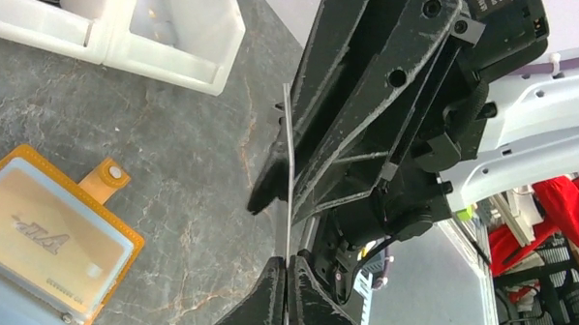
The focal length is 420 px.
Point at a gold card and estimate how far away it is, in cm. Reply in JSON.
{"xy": [18, 222], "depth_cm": 24.6}
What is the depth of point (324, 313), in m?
0.09
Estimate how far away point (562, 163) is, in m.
0.39
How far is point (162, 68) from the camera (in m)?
0.35
